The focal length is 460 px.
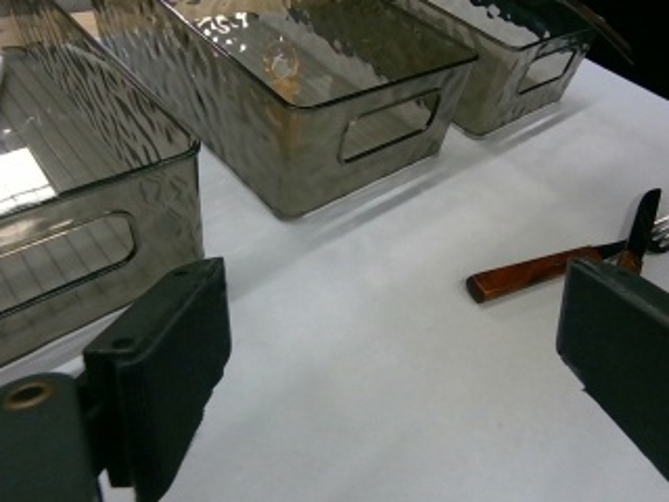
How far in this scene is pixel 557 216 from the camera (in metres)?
0.313

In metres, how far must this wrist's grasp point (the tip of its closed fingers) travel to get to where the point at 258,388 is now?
0.114

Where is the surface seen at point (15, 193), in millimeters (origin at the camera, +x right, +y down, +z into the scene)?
(-173, -31, 254)

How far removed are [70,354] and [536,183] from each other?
12.40 inches

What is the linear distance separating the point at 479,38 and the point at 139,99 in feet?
0.780

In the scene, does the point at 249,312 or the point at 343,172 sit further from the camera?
the point at 343,172

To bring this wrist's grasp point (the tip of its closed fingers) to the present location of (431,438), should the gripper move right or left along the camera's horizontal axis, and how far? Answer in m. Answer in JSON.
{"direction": "right", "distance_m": 0.027}

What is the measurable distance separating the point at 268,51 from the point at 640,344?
0.400 metres

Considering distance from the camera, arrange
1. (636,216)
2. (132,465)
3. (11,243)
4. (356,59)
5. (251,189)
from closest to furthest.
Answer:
(132,465) < (11,243) < (251,189) < (636,216) < (356,59)

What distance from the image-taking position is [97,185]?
0.538 feet

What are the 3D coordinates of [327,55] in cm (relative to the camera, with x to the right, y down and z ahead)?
(-0.6, -17.2, 40.0)

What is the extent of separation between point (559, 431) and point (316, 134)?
18.5 cm

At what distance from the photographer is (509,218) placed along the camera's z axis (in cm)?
30.3

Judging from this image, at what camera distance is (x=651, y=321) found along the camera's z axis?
7.1 centimetres

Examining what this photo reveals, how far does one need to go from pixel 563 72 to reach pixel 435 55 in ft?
0.521

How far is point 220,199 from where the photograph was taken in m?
0.276

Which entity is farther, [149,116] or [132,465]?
[149,116]

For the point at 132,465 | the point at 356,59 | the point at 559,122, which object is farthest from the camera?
the point at 559,122

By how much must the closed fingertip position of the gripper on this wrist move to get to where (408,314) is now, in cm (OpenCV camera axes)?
(2.4, 2.6, 12.6)

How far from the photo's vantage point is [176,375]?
68mm

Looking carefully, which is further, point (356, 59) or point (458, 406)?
point (356, 59)

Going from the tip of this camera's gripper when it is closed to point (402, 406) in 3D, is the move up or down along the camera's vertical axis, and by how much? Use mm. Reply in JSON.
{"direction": "down", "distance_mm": 63}

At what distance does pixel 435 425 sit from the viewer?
200 mm

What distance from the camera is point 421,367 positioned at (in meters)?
0.219

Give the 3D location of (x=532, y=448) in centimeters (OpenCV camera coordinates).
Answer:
(8.9, 8.9, 19.8)

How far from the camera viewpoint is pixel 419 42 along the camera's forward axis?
0.320 metres

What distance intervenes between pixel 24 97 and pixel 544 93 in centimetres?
40.4
